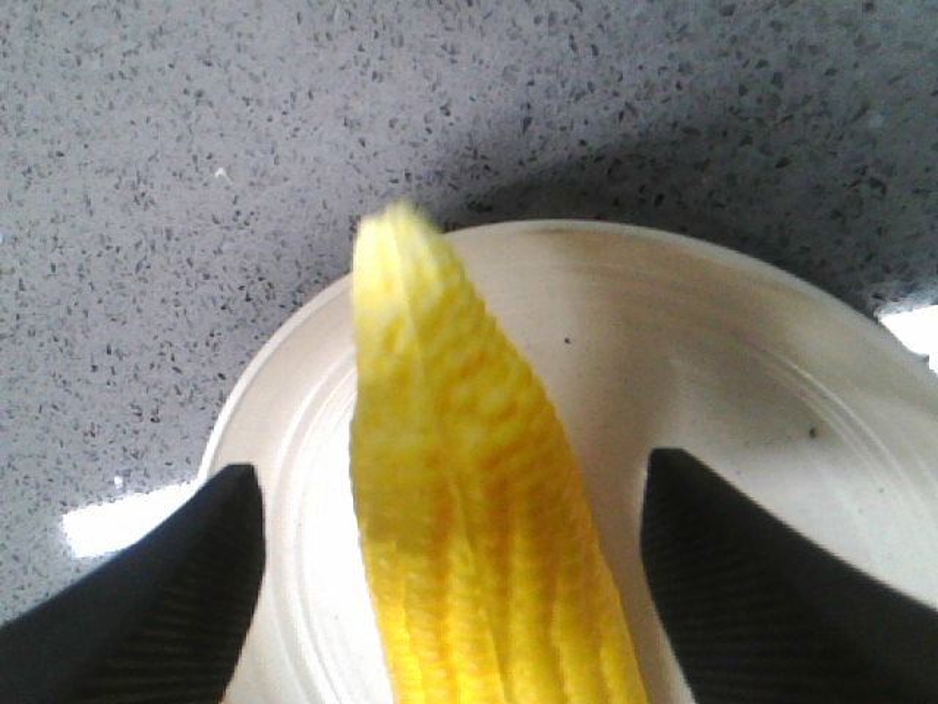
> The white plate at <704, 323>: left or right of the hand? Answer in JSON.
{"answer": "right"}
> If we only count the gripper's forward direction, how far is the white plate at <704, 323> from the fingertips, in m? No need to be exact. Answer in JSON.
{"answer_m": 0.04}
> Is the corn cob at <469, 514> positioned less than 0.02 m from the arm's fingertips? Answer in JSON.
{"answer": true}
